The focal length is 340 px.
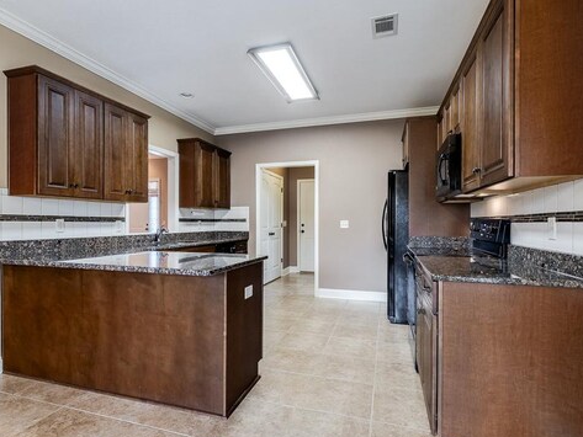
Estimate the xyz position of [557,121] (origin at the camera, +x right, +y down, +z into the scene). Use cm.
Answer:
(123, -45, 164)

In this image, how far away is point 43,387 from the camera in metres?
2.33

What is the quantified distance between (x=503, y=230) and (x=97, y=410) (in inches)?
124

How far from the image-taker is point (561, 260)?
190cm

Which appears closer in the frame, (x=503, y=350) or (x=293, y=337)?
(x=503, y=350)

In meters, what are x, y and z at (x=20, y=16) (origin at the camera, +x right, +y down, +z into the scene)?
(-2.14, -1.59, 2.57)

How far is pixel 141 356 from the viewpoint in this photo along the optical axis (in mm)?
2165

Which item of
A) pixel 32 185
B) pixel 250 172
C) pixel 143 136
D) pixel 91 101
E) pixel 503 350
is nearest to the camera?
pixel 503 350

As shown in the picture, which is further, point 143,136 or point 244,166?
point 244,166

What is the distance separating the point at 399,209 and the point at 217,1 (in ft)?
9.27

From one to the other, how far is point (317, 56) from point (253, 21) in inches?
32.2

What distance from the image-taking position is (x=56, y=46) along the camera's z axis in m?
2.94

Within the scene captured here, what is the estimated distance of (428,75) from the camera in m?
3.77

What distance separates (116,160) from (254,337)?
226cm

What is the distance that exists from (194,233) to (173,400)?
3402 mm

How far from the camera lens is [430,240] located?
12.9ft

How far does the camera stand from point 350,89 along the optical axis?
13.6 feet

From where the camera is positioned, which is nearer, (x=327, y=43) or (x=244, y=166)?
(x=327, y=43)

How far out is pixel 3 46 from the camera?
101 inches

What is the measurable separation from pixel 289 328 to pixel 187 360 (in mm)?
1873

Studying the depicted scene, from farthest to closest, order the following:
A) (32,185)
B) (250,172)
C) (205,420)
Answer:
(250,172)
(32,185)
(205,420)

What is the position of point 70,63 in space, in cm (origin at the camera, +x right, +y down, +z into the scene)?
(-212, -149, 315)

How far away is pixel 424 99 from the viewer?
4.48 meters
